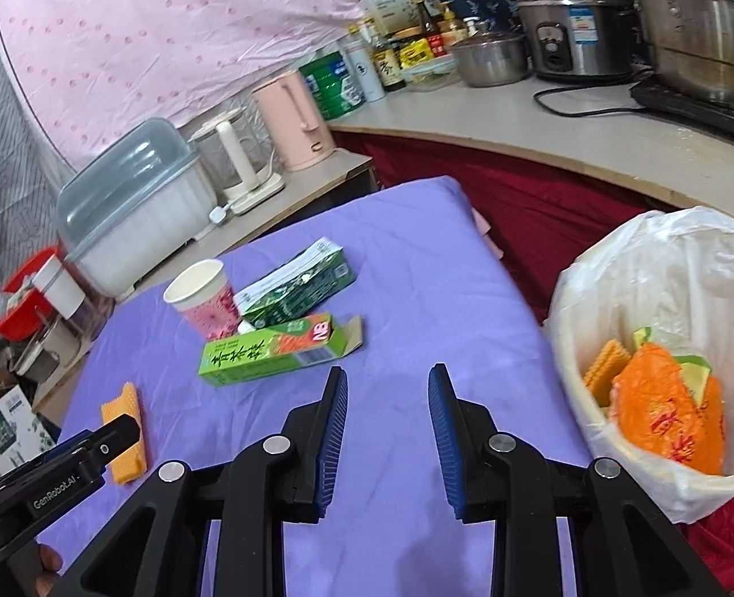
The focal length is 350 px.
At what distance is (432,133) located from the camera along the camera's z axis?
1.786ft

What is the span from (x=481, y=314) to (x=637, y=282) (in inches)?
6.45

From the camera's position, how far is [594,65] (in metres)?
0.46

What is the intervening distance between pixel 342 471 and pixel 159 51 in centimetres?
100.2

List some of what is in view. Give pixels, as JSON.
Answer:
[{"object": "white-lined bin", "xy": [693, 358]}]

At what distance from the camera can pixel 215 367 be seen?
12.37 inches

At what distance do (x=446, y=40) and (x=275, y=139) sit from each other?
0.60m

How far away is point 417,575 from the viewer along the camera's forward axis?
16.0 centimetres

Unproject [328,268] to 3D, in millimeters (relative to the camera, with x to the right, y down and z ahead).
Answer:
(-38, -30, 351)

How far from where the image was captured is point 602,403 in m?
0.24

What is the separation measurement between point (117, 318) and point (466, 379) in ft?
2.08

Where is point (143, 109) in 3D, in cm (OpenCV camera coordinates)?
(-59.6, -48.5, 68.9)

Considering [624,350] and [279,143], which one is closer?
[624,350]

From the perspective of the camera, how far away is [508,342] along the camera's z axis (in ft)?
0.84

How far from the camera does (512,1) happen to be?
704 mm

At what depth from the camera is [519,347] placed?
9.82 inches

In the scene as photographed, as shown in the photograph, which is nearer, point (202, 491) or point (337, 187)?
point (202, 491)

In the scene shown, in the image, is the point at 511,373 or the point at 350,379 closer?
the point at 511,373
